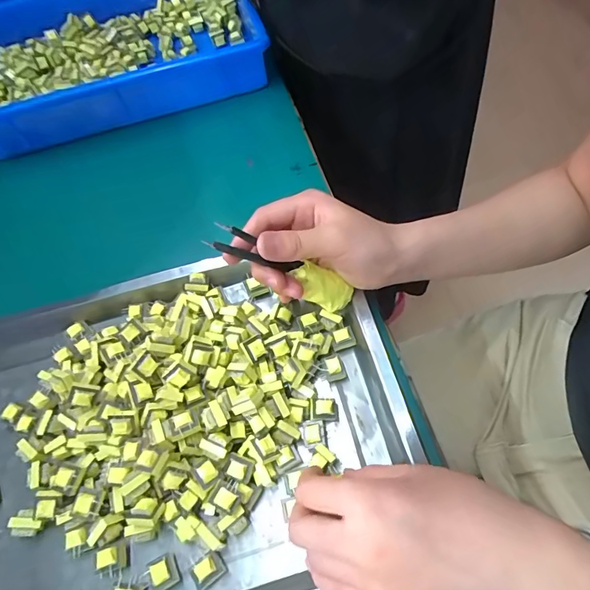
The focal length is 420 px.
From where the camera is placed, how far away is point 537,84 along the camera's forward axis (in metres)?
1.691

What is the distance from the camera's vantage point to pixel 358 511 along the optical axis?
22.5 centimetres

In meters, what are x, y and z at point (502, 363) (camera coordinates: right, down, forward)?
(0.227, 0.075, 0.433)

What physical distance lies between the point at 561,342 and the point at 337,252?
0.270 m

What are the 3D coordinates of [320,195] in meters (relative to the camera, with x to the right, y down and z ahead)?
(0.021, -0.075, 0.322)

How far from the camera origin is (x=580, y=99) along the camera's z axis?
172.9 centimetres

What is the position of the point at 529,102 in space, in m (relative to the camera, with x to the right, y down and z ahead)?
(1.008, -0.816, 1.724)

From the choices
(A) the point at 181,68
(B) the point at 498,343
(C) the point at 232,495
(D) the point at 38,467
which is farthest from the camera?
(A) the point at 181,68

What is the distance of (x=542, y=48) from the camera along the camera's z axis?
1.617 metres

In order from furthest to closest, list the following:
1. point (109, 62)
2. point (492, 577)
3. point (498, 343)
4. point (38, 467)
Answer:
point (109, 62) > point (498, 343) > point (38, 467) > point (492, 577)

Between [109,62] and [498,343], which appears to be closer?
[498,343]

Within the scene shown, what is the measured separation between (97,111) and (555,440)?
23.52 inches

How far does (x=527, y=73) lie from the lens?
1.664 m

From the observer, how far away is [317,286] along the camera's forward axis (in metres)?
0.334

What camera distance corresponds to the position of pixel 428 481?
23.2 centimetres

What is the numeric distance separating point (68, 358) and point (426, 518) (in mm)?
315

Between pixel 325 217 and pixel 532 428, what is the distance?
279 millimetres

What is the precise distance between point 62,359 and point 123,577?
18.0 cm

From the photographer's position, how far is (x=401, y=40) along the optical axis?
419 mm

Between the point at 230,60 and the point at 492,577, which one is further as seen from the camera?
the point at 230,60

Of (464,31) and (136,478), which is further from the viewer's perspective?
(464,31)

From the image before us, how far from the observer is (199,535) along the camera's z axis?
0.288 m

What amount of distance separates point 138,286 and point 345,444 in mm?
231
